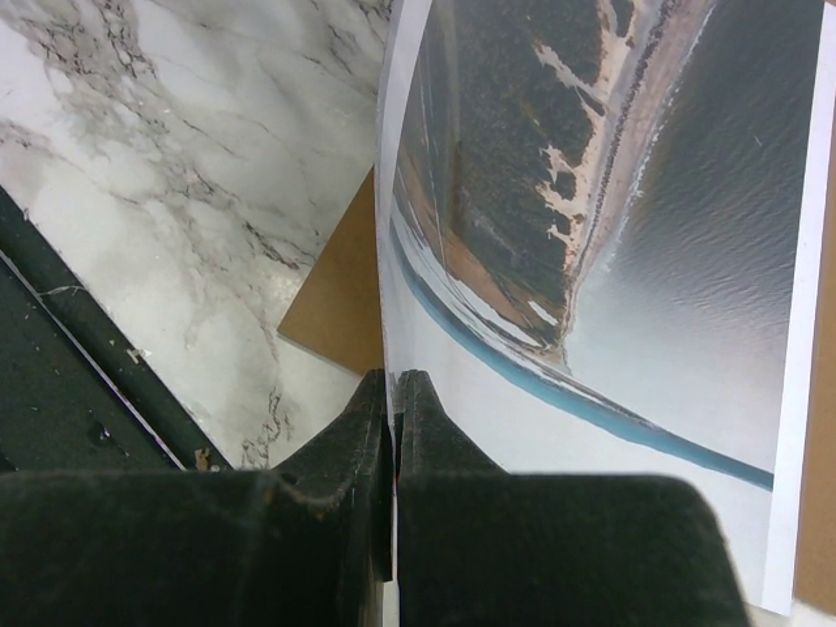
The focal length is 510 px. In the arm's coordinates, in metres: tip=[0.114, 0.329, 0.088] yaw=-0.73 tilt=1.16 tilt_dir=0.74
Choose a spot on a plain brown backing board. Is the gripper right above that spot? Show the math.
Plain brown backing board: pixel (332, 319)
Going straight down, the gripper lands at: (367, 409)
Error right in the picture ≈ -0.016 m
Error up in the picture ≈ 0.038 m
Picture right, in the arm's axes = (cos(yaw), sin(yaw)) = (cos(-0.73), sin(-0.73)) = (0.745, -0.667)
Picture up, in the arm's axes = (-sin(yaw), cos(yaw)) = (0.667, 0.745)
Move = error right · picture right + error up · picture up = -0.016 · (0.745, -0.667) + 0.038 · (0.667, 0.745) = (0.013, 0.039) m
Target = tip + move = (0.114, 0.329) + (0.013, 0.039) = (0.127, 0.368) m
Length of the move = √(0.013² + 0.039²) = 0.041 m
Lined up (within 0.02 m)? 0.041 ≥ 0.02, so no
